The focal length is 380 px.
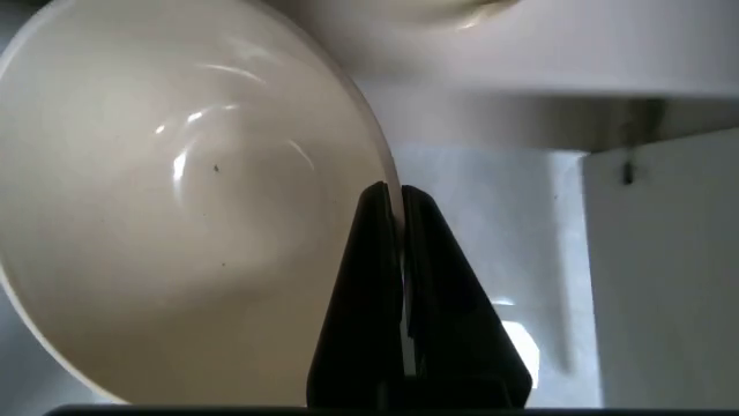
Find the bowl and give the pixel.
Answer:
[184,198]

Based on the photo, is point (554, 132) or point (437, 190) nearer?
point (554, 132)

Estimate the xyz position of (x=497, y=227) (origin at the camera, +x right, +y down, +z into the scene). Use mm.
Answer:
(214, 32, 630)

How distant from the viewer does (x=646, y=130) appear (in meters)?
0.350

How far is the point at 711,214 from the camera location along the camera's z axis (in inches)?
10.77

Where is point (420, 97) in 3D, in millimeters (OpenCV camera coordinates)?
(71, -149, 514)

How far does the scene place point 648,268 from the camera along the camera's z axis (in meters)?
0.355

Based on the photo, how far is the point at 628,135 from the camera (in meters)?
0.378

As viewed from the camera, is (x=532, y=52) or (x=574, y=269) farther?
(x=574, y=269)

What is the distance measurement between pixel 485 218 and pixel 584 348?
26.7 centimetres

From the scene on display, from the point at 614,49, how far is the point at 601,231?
287 mm

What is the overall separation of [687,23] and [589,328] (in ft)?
1.785

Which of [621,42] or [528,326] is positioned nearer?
[621,42]

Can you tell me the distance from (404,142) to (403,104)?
2.06 inches

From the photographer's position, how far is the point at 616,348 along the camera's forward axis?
435 mm

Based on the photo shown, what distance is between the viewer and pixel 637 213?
1.198 feet

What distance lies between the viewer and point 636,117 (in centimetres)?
36.5

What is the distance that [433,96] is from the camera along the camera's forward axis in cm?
51.1
